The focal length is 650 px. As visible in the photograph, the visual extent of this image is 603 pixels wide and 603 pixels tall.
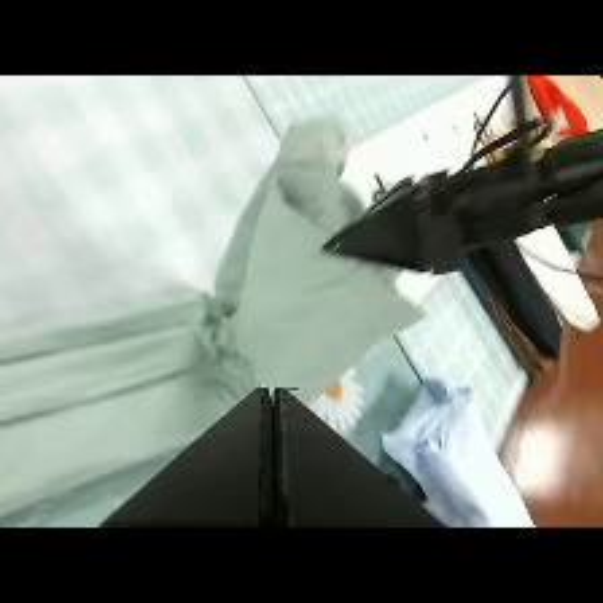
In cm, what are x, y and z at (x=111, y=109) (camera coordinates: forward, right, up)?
(69.3, -18.1, 21.8)

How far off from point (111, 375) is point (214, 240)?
213 mm

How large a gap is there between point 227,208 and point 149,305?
0.612 feet

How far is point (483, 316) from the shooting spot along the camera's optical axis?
1.192 metres

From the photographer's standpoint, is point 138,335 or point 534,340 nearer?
point 138,335

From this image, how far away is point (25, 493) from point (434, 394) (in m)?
0.560

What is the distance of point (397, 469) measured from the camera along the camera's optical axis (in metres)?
0.853

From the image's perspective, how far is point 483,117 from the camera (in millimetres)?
1474

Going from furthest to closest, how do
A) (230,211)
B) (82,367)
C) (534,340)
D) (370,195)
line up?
1. (534,340)
2. (370,195)
3. (230,211)
4. (82,367)

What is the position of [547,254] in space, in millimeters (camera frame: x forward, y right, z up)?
(1387, 573, 124)

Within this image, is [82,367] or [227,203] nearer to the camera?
[82,367]

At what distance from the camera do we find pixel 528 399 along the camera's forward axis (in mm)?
1172

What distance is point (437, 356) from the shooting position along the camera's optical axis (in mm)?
1029

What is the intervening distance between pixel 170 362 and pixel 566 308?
1010 mm

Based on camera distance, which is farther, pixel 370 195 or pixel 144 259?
pixel 370 195

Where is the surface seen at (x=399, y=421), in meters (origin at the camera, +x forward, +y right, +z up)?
(0.895, 0.164, -0.151)

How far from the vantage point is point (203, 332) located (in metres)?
0.696

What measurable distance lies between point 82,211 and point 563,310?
3.578 feet

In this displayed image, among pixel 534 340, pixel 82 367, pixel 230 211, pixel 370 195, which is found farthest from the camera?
pixel 534 340

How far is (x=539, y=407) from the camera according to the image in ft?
3.913

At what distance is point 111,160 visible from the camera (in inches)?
26.48

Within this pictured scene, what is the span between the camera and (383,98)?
1173mm

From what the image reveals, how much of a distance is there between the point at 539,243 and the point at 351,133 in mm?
564
